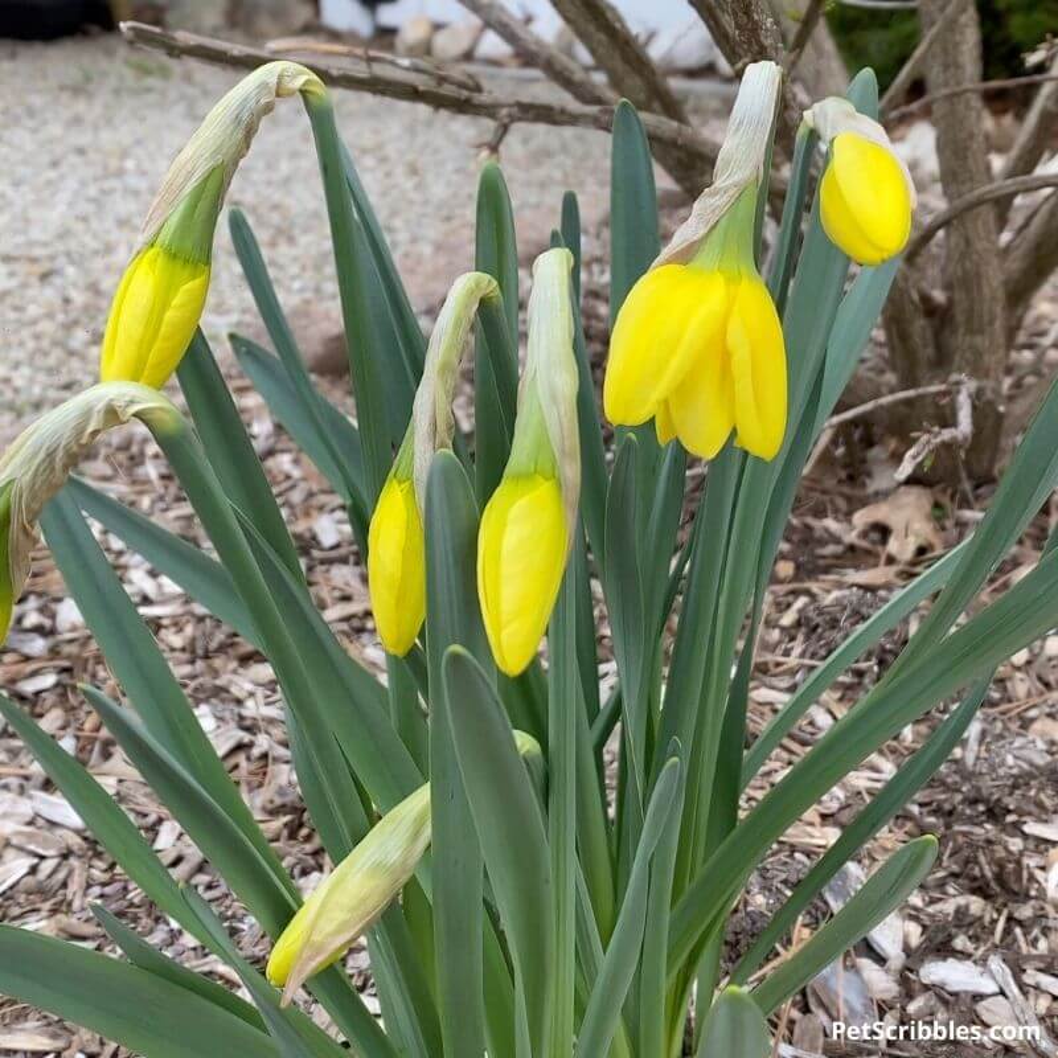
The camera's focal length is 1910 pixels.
The depth at the thin twig near [433, 91] is 63 cm.
Of the two, the green flower stem near [352, 295] and the spot at pixel [646, 361], the farther is the green flower stem near [352, 295].
In this image, the spot at pixel [238, 684] is behind the spot at pixel [1038, 821] by roughly 10 cm.
The range from the camera to the spot at pixel [1046, 755] is 63 cm.
The distance from the thin twig near [433, 91] to the green flower stem near [352, 295] is 27 cm.
Between the spot at pixel [1046, 755] and the spot at pixel [1038, 821], the distance is 4 cm.
